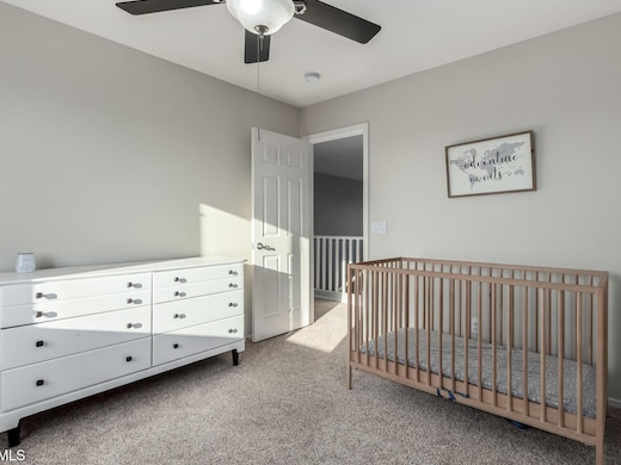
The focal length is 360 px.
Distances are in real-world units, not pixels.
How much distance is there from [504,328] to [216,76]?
3091mm

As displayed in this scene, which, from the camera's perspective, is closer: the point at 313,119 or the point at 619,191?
the point at 619,191

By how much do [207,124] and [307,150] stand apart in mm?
1079

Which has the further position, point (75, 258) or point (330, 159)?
point (330, 159)

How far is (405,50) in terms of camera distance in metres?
2.67

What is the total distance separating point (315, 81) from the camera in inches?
128

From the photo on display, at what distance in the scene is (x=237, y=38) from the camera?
2534 mm

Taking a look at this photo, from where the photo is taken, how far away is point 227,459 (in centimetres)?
178

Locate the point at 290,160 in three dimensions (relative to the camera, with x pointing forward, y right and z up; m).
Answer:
(3.67, -0.20, 0.73)

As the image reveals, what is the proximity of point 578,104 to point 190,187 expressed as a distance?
290 centimetres

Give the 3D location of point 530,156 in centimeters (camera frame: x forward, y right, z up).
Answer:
(245, 152, 52)

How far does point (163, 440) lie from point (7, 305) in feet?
3.39

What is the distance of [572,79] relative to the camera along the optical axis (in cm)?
230

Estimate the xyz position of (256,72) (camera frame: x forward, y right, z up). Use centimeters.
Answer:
(311, -46, 138)

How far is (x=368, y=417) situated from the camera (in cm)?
212

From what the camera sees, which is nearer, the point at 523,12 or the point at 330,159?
the point at 523,12

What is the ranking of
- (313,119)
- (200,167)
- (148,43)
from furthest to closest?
(313,119) → (200,167) → (148,43)

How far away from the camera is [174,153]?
298 cm

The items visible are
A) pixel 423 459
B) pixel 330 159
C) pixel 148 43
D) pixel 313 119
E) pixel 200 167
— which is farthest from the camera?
pixel 330 159

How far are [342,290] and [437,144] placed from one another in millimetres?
2802

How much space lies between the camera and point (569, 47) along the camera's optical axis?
2299 mm

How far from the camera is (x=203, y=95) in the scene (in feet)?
10.4

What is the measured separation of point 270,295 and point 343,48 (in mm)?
2241
